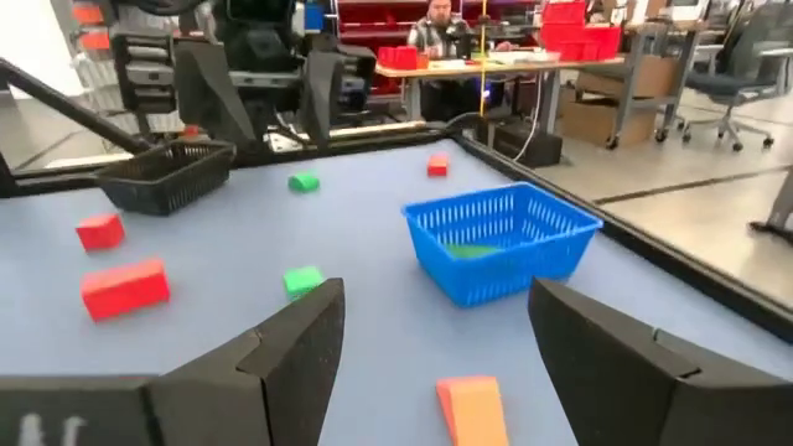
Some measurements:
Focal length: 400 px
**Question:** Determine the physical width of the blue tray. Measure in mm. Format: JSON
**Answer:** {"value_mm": 164}

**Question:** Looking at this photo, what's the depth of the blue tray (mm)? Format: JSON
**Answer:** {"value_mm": 431}

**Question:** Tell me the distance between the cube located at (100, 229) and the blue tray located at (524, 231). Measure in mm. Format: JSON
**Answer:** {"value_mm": 457}

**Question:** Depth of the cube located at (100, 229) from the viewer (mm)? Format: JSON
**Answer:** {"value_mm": 427}

